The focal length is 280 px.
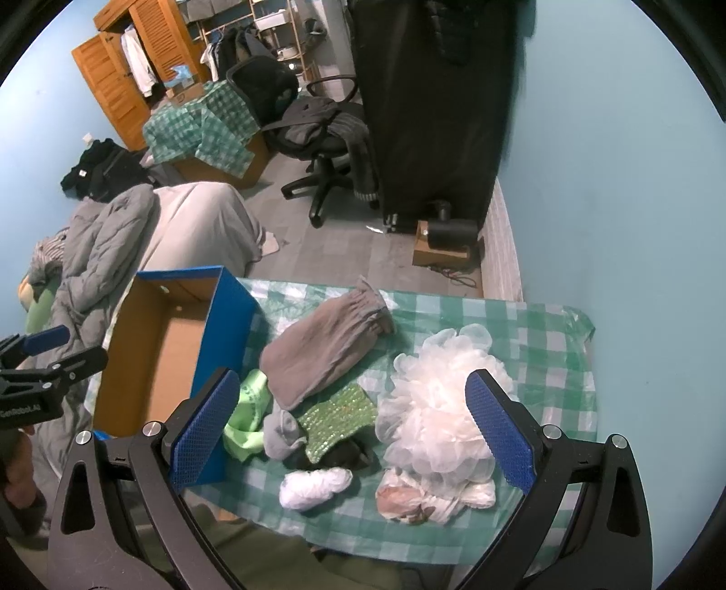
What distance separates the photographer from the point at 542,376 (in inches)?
12.81

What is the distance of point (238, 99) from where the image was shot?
1.386 meters

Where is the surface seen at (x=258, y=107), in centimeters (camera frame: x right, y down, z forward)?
(-39.5, -79.2, 96.1)

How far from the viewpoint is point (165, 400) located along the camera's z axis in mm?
379

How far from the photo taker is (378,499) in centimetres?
26.2

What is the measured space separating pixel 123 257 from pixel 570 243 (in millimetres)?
1415

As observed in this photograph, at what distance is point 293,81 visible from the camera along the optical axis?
1.125 metres

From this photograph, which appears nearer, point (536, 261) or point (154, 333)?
point (154, 333)

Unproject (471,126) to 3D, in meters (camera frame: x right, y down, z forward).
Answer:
(0.391, -0.539, 0.732)

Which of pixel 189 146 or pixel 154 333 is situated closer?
pixel 154 333

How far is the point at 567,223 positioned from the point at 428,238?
73.6 cm

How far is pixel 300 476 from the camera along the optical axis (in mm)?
279

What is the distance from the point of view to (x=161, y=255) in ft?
3.078

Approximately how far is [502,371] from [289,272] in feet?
3.945

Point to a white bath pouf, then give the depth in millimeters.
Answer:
(435, 403), 234 millimeters

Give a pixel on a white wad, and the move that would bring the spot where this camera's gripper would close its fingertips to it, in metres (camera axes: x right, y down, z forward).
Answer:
(313, 486), offset (-0.044, 0.190, 0.141)

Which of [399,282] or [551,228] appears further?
[399,282]

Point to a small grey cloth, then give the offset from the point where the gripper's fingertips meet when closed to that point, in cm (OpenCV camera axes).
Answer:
(282, 430), offset (-7.8, 11.8, 15.1)

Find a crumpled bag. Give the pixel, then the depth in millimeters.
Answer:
(418, 499), 246 millimeters

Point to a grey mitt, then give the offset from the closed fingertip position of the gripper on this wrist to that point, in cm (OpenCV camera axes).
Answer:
(322,349), offset (-3.5, 3.1, 20.2)

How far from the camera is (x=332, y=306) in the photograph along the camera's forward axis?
342 mm

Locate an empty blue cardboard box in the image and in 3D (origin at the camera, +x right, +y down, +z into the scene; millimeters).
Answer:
[228, 312], at (-170, 28, 366)

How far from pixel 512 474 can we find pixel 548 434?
1.7 cm
